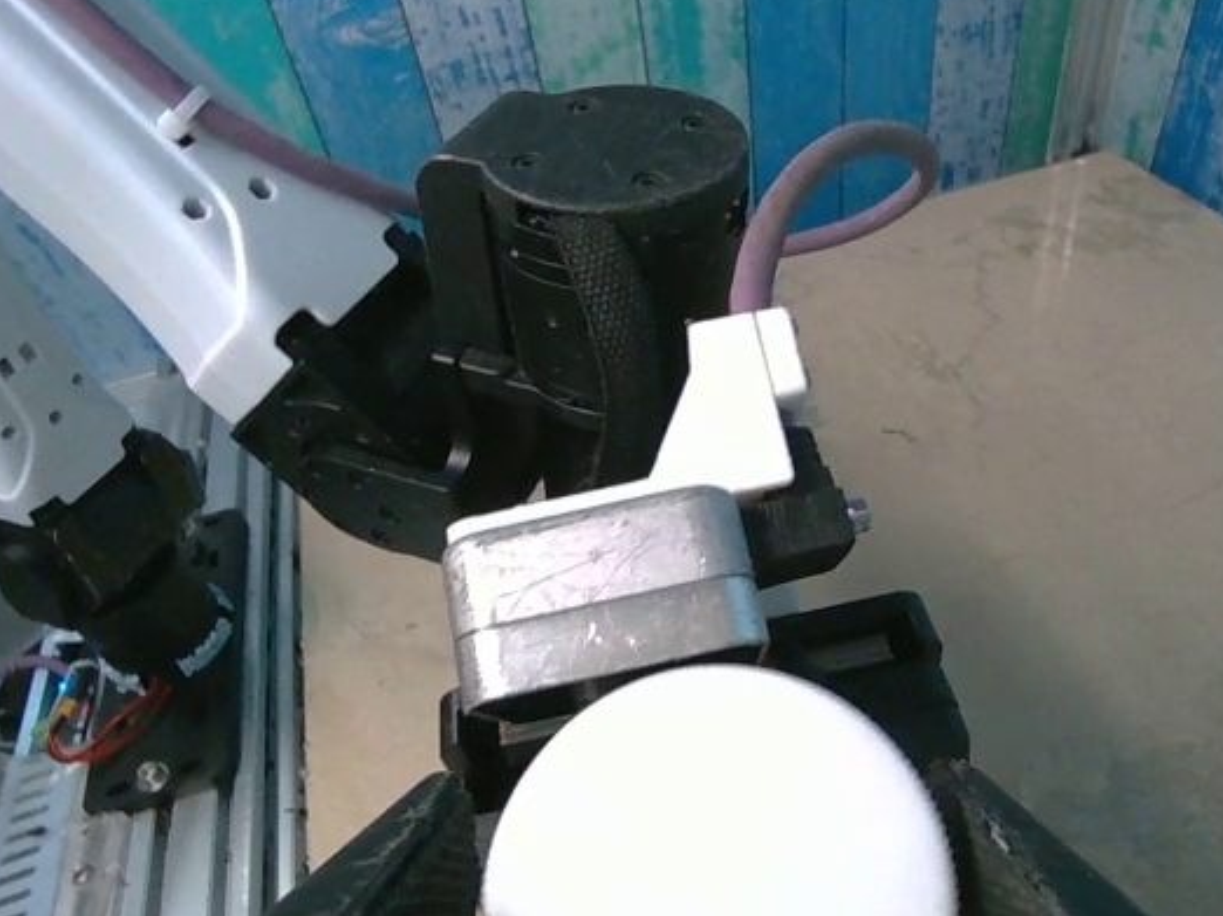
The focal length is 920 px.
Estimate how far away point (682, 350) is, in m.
0.20
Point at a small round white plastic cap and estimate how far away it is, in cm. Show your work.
Pixel: (720, 889)
Opposite edges: (488, 867), (950, 867)
Size in the image = 950 - 488 = 462 px
Physical size ~ 3.9 cm
Distance = focal length * physical size / size in the image = 920 * 3.9 / 462 = 7.8 cm
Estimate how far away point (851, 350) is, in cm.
63.4
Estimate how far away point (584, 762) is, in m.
0.08
